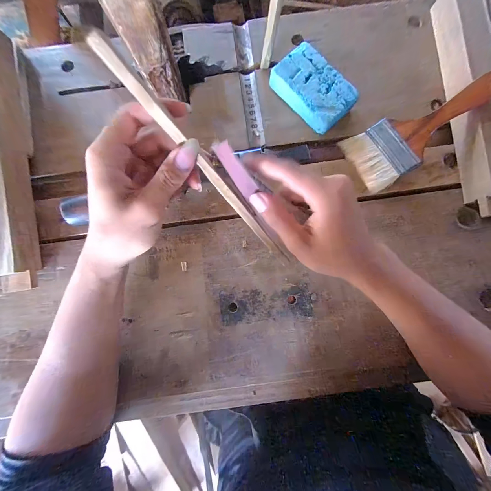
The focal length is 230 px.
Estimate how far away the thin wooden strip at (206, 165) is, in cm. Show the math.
Opposite edges: (87, 30), (279, 246)
Physical span ≈ 24.4 cm
Apparent span = √((279 - 87)² + (246 - 30)²) = 289 px
Distance = focal length × physical span / apparent span = 230 × 24.4 / 289 = 19.4 cm
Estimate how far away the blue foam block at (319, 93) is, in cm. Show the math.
Opposite edges: (283, 57), (343, 117)
Physical span ≈ 10.8 cm
Apparent span = √((343 - 283)² + (117 - 57)²) = 85 px
Distance = focal length × physical span / apparent span = 230 × 10.8 / 85 = 29.2 cm
